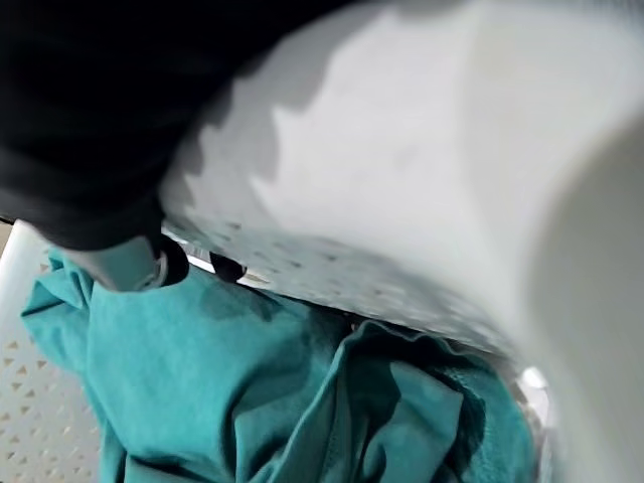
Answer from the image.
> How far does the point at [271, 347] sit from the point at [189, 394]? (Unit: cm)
4.2 cm
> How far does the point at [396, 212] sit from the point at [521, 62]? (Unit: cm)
2.3 cm
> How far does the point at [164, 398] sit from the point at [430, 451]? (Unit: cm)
11.1 cm
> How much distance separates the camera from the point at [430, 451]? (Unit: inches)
About 4.2 in.
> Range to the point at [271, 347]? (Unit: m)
I'd estimate 0.128 m.
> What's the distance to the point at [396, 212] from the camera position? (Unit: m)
Close to 0.049 m.
